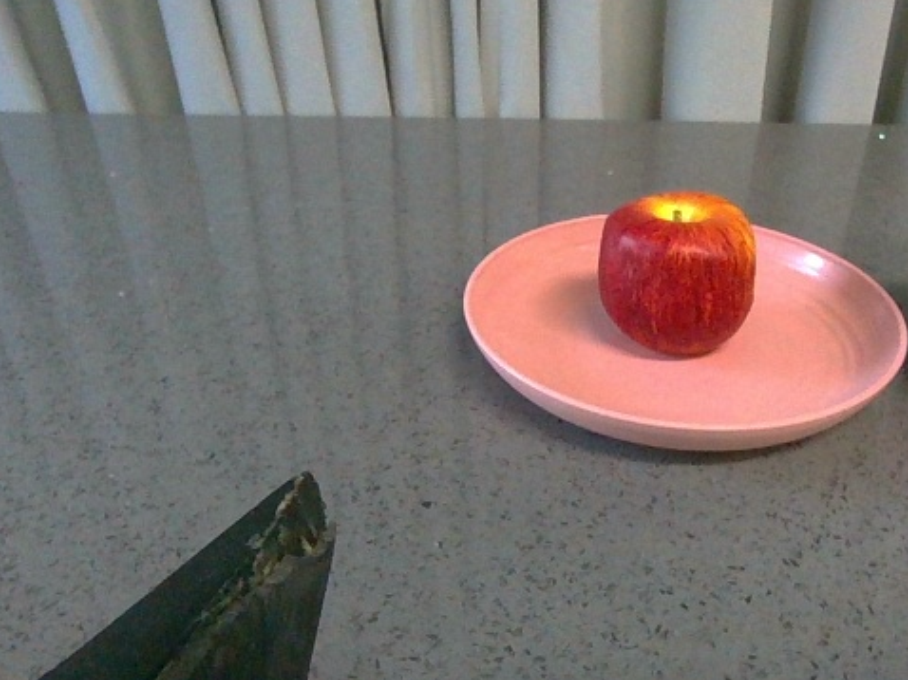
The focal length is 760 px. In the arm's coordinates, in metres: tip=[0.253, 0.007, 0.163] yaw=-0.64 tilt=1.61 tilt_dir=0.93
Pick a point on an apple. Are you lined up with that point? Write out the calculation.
Apple: pixel (677, 251)
Going straight down, the gripper lands: below the image
Offset right in the image ≈ 0.041 m
Offset up in the image ≈ 0.206 m
Image right, in the arm's axes = (cos(yaw), sin(yaw)) = (cos(-0.64), sin(-0.64)) = (0.802, -0.597)
Image up, in the arm's axes = (-sin(yaw), cos(yaw)) = (0.597, 0.802)
Move = offset right * image right + offset up * image up = 0.041 * (0.802, -0.597) + 0.206 * (0.597, 0.802) = (0.156, 0.141) m
Target = tip + move = (0.253, 0.007) + (0.156, 0.141) = (0.409, 0.148) m
Distance to move = sqrt(0.156^2 + 0.141^2) = 0.210 m
Lined up (within 0.02 m)? 0.210 >= 0.02, so no
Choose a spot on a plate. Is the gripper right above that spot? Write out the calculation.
Plate: pixel (819, 346)
Going straight down, the gripper lands: below the image
Offset right in the image ≈ 0.114 m
Offset up in the image ≈ 0.223 m
Image right, in the arm's axes = (cos(yaw), sin(yaw)) = (cos(-0.64), sin(-0.64)) = (0.802, -0.597)
Image up, in the arm's axes = (-sin(yaw), cos(yaw)) = (0.597, 0.802)
Move = offset right * image right + offset up * image up = 0.114 * (0.802, -0.597) + 0.223 * (0.597, 0.802) = (0.225, 0.111) m
Target = tip + move = (0.253, 0.007) + (0.225, 0.111) = (0.478, 0.118) m
Distance to move = sqrt(0.225^2 + 0.111^2) = 0.251 m
Lined up (within 0.02 m)? 0.251 >= 0.02, so no
